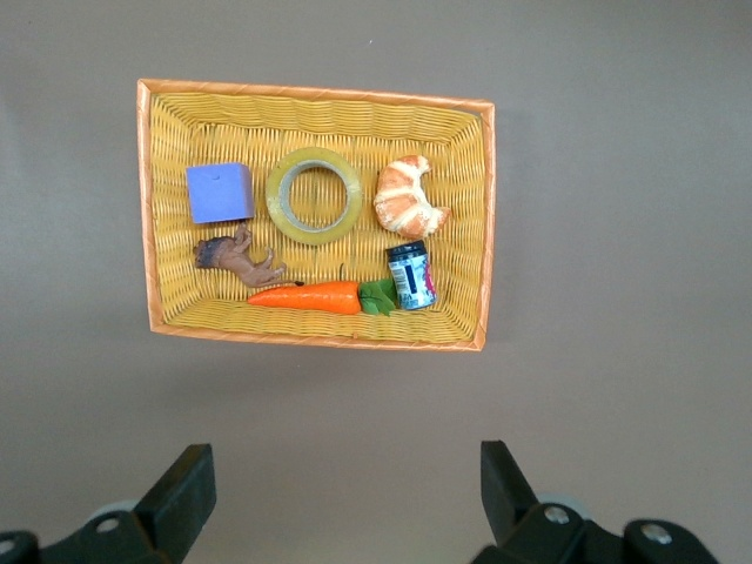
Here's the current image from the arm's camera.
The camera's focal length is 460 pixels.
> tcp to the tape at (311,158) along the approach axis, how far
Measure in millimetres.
Roughly 374 mm ahead of the tips.
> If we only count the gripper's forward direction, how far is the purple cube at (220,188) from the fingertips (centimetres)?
35.9 cm in the pointing direction.
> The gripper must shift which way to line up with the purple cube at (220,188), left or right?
Going by the photo, left.
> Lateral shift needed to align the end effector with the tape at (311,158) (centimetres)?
Close to 6.1 cm to the left.
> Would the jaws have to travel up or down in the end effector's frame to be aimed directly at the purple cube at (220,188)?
The gripper should go up.
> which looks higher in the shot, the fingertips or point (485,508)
In the shot, the fingertips appear higher than point (485,508).
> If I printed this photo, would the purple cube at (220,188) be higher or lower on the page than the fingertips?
The purple cube at (220,188) is higher in the photo.
